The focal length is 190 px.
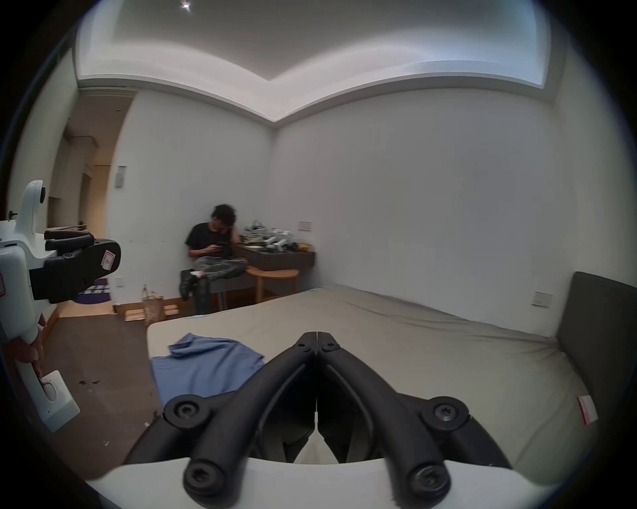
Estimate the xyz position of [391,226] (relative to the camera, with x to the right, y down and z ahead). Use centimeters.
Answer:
(56.4, -21.8, 137.9)

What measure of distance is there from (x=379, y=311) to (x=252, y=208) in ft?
6.28

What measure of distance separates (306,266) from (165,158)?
73.29 inches

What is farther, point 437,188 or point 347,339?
point 437,188

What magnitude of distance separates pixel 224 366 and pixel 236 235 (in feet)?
5.10

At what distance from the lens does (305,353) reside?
0.09 meters

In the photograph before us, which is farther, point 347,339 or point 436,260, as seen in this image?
point 436,260

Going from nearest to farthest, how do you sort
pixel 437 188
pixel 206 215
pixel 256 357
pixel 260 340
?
pixel 256 357 < pixel 260 340 < pixel 437 188 < pixel 206 215

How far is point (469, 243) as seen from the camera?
1.01 meters

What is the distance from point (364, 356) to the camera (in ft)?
2.23

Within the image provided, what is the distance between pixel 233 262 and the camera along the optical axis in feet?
4.54

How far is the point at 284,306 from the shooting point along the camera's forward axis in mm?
1100

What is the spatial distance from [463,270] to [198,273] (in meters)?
1.90

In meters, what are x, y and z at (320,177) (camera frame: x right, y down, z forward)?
(0.017, -0.784, 1.792)

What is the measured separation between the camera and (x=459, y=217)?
3.436 ft

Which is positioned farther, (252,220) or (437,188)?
(252,220)

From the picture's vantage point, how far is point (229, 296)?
2.12m

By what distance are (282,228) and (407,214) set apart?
1408 millimetres

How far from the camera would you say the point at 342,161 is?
1622 millimetres

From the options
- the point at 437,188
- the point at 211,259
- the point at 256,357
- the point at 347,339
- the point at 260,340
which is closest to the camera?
the point at 256,357

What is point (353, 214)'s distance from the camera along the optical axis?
1.59 meters

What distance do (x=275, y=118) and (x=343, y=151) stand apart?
48.75 inches

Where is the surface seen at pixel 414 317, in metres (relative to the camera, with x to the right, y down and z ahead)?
(0.608, 0.402, 1.057)
